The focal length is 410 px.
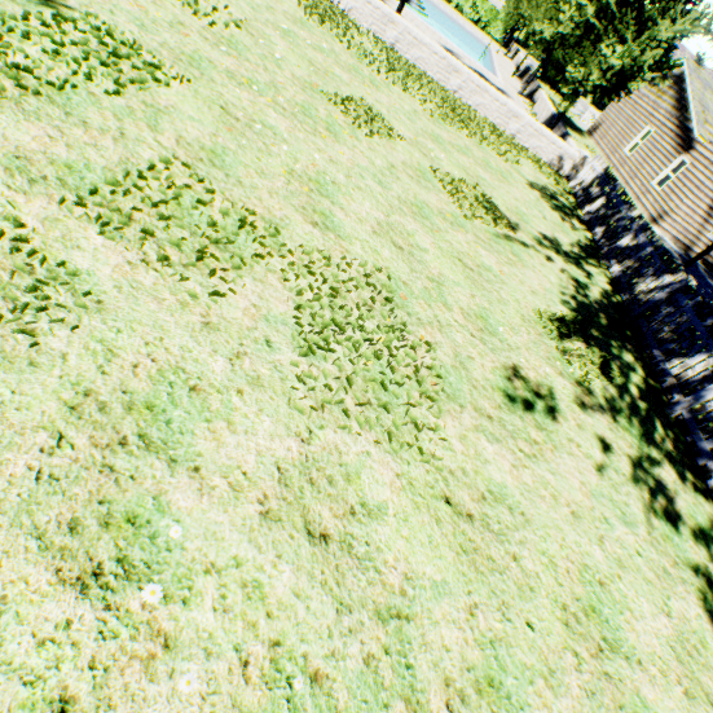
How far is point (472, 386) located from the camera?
4.68 metres

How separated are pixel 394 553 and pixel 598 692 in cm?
195

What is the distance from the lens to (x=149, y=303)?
3.30 metres

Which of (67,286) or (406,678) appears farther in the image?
(67,286)

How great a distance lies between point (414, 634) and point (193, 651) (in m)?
1.39

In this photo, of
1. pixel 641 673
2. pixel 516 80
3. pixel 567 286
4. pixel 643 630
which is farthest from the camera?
pixel 516 80

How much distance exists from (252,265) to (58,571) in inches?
108

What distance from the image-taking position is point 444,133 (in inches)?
399

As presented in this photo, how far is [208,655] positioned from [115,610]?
53 centimetres

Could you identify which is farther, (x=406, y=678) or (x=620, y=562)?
(x=620, y=562)

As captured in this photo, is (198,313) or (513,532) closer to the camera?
(198,313)

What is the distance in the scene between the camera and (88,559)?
2.27 m

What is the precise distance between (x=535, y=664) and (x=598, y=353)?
522cm

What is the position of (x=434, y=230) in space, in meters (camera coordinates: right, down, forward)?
(1.26, -2.04, 6.53)

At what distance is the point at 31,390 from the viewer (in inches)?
102

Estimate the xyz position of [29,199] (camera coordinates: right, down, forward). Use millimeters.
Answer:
(-2569, -1242, 3317)

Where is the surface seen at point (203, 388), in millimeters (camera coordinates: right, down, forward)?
(-1113, 228, 3111)

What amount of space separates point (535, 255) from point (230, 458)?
744 centimetres

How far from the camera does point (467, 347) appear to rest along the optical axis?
507 centimetres

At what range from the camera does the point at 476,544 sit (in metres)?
3.47

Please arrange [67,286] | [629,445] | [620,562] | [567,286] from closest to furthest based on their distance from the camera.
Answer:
[67,286], [620,562], [629,445], [567,286]

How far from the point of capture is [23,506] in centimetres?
227

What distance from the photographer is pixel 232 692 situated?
2.24m
